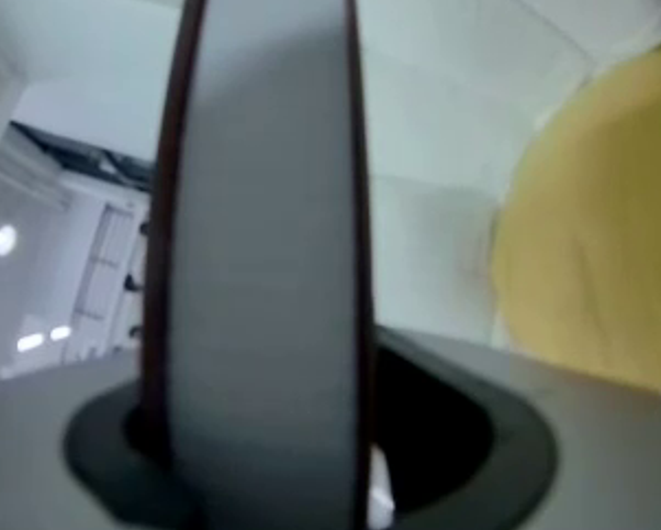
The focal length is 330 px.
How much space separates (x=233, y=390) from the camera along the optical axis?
73 mm

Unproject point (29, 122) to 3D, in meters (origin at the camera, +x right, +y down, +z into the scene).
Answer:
(-3.280, -1.316, 2.530)

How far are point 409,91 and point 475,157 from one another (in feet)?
0.440

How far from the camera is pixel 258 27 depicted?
0.219 feet

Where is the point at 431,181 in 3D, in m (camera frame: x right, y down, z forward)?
(0.155, -0.121, 0.483)

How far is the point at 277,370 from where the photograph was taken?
7.3 centimetres

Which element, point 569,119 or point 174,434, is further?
point 569,119

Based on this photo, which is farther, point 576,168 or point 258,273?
point 576,168

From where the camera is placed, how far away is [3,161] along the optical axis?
4096 millimetres

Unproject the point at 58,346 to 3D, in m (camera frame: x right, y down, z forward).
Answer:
(-5.705, 2.115, 6.049)

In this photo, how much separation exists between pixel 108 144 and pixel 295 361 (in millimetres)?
3681

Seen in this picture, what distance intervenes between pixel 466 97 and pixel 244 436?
1.506ft

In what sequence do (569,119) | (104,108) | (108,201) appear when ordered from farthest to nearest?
(108,201), (104,108), (569,119)

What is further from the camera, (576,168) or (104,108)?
(104,108)

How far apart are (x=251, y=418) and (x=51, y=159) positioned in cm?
757.5

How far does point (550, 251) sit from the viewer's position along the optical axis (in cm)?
35.7

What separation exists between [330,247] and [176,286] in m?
0.034

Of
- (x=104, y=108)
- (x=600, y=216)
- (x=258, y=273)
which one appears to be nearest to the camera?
(x=258, y=273)

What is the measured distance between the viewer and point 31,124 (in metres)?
2.589

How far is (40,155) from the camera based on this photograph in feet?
15.493

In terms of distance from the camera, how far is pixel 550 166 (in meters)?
0.362

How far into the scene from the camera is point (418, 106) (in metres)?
0.427

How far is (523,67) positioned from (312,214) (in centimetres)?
41.2
